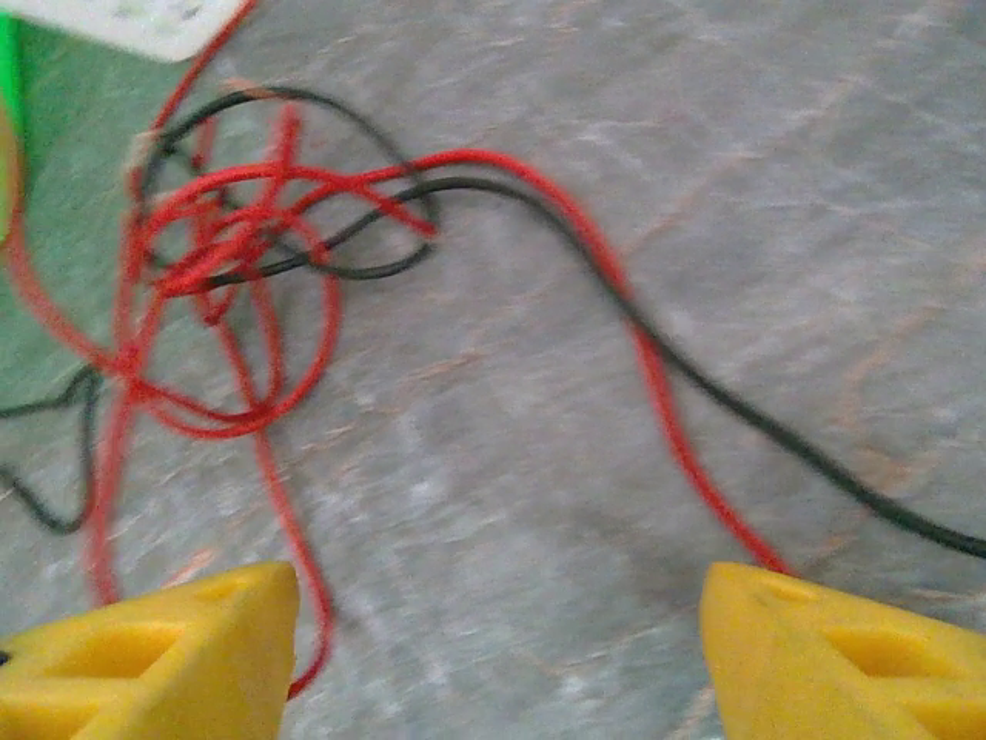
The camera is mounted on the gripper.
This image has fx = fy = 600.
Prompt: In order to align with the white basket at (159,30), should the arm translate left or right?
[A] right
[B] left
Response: B

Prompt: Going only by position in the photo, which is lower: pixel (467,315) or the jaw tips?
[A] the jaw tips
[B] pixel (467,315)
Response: A

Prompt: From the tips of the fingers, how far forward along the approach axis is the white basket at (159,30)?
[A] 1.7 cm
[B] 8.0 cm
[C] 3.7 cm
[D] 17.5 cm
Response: D

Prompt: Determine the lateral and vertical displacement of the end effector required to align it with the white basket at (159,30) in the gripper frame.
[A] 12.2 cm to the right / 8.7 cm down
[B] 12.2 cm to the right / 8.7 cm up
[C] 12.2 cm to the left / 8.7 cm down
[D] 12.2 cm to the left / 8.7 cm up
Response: D

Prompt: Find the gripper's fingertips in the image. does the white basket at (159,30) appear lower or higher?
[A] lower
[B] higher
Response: B

